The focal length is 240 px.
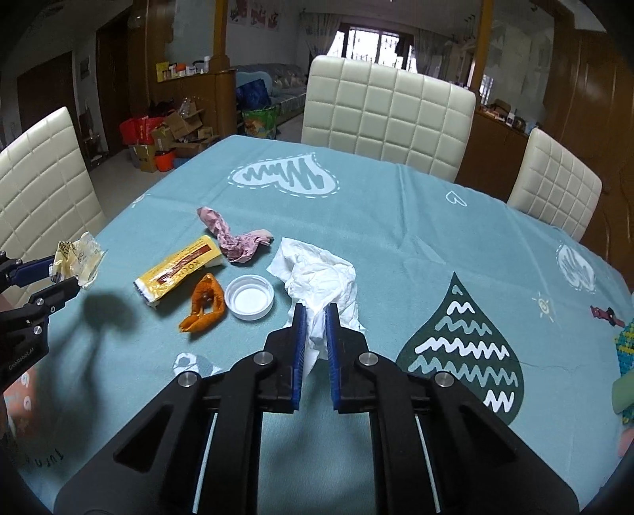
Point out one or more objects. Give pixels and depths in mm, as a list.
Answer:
- yellow packet (178, 273): 183 mm
- teal bench (396, 222): 299 mm
- cream chair (386, 115): 477 mm
- orange scrap (204, 305): 189 mm
- white cap (249, 297): 192 mm
- pink crumpled paper (234, 242): 216 mm

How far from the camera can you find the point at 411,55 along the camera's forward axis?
3.67 meters

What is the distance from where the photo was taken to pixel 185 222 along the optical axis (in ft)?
0.87

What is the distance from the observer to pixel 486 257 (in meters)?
0.27

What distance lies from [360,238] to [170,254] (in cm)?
20.9

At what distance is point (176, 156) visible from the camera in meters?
1.91

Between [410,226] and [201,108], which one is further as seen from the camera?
[201,108]

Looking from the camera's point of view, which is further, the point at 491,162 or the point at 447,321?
the point at 491,162

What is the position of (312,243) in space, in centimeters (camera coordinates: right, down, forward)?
(-0.4, -1.2, 25.7)

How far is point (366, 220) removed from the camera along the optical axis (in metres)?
0.29

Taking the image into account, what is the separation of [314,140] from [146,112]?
2.35 m

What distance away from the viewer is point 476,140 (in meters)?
1.33

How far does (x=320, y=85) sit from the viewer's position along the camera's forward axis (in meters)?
0.46

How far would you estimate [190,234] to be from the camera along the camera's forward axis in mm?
251

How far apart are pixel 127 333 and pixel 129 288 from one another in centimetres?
5.3

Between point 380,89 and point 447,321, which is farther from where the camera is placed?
point 380,89

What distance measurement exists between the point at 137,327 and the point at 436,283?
0.951 ft

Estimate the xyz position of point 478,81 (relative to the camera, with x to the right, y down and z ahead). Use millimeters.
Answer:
(1170, -1250, 1136)
